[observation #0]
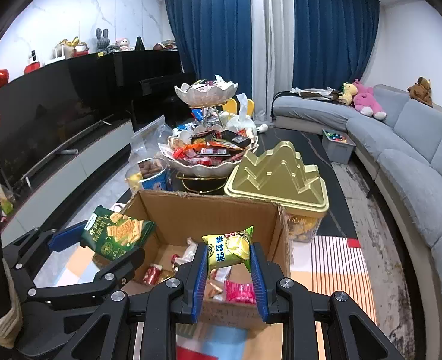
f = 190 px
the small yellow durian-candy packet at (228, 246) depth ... 10.8 cm
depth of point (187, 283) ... 7.5 cm
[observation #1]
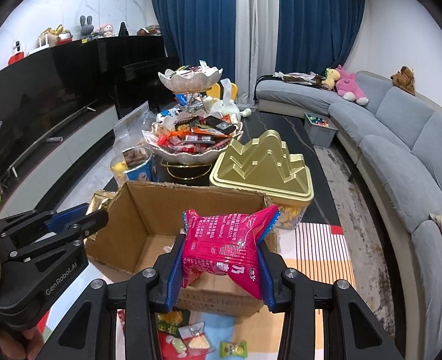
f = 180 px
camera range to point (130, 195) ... 28.5 cm
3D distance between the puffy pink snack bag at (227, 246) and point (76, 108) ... 187.5 cm
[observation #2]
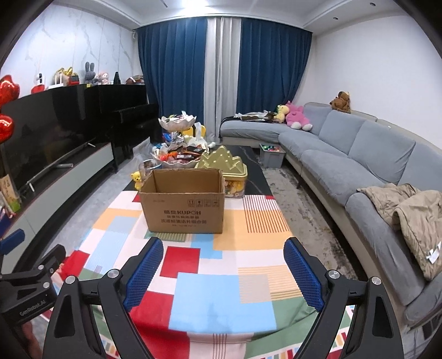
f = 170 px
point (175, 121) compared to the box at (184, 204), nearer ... the box at (184, 204)
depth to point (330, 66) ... 168.5 cm
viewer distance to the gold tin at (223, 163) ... 62.4 cm
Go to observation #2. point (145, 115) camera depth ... 210.8 cm
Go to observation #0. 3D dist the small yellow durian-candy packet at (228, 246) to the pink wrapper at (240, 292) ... 18.8 cm
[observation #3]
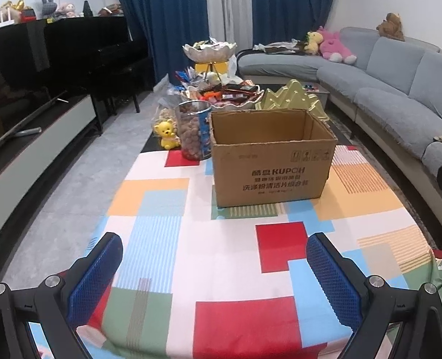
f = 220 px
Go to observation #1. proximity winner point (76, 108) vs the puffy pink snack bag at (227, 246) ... the puffy pink snack bag at (227, 246)
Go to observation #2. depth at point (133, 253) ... 41.5 cm
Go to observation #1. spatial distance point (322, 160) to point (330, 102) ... 64.9 cm
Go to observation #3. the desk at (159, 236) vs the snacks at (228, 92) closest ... the desk
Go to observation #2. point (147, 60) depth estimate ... 208.1 cm
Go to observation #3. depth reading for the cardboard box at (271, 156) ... 38.1 cm
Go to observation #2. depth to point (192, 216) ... 46.2 cm
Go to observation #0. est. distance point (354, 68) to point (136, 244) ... 283.9 cm
